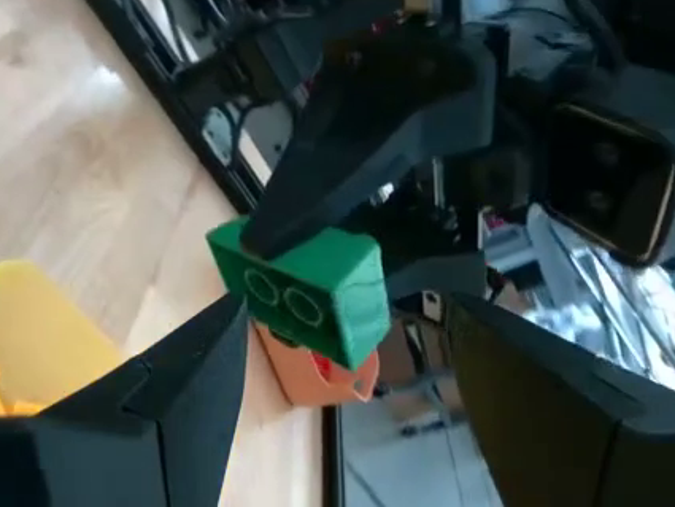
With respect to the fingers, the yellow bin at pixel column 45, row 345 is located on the left.
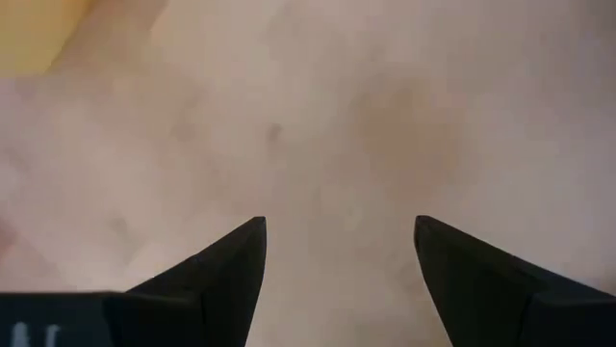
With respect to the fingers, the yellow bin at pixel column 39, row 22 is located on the left.
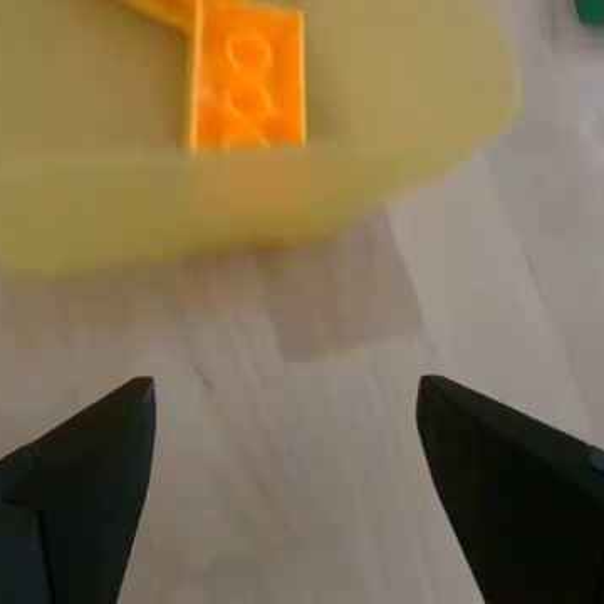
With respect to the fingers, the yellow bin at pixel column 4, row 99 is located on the left.
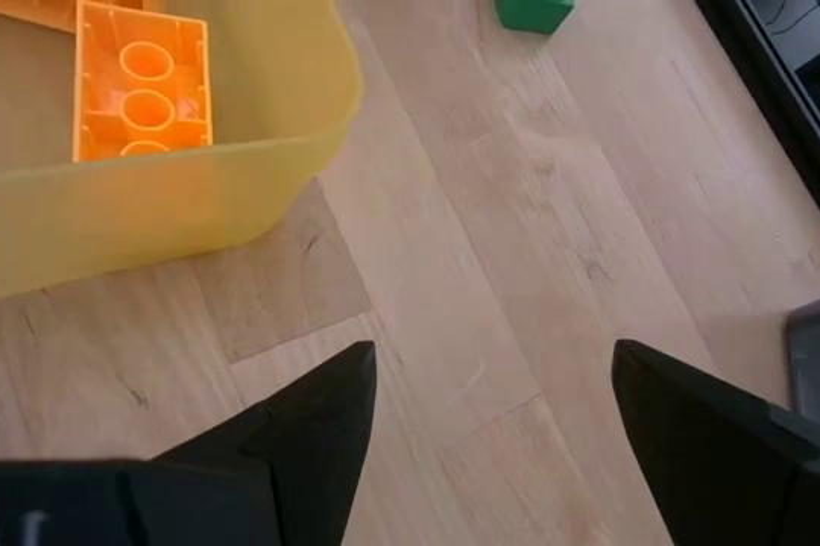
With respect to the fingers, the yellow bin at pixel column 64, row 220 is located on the left.
